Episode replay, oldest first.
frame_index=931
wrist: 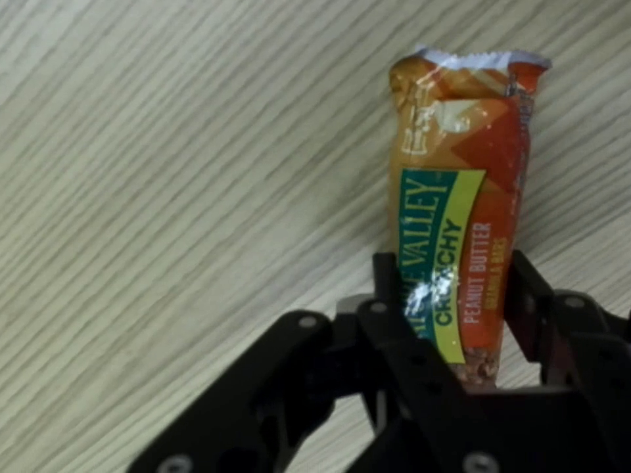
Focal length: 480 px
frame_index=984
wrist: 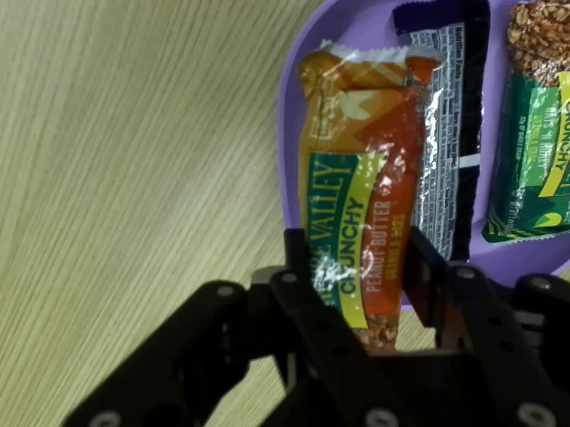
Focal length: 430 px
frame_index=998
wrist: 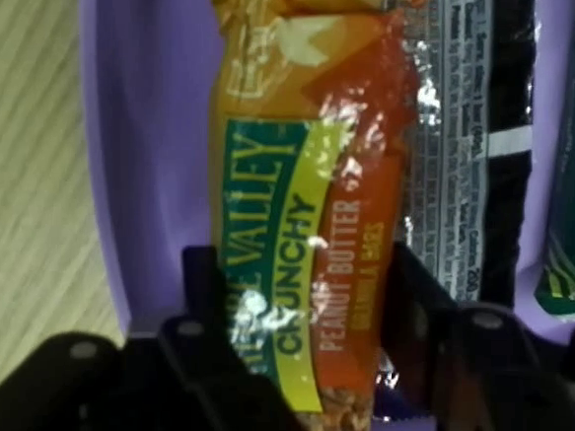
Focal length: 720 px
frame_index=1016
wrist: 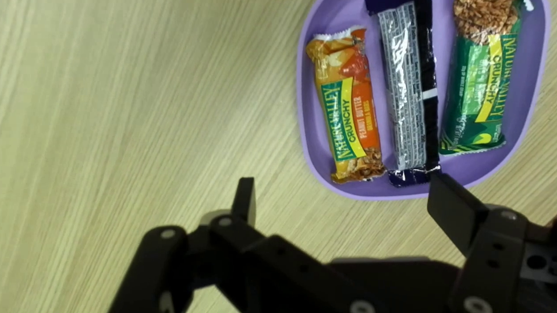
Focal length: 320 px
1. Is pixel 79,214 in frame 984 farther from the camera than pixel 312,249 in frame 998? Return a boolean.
True
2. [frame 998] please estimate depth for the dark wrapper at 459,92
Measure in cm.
18.0
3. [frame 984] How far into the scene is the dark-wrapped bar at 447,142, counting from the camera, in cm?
22.8
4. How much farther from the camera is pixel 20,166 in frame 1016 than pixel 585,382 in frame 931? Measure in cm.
21.0
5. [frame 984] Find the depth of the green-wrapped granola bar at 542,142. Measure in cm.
23.1
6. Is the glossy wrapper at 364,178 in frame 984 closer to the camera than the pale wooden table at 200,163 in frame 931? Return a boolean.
True
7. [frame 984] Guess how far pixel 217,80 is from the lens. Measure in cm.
22.8
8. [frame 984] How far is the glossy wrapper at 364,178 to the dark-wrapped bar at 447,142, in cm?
10.7
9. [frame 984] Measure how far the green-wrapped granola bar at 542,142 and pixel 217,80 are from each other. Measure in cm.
17.4
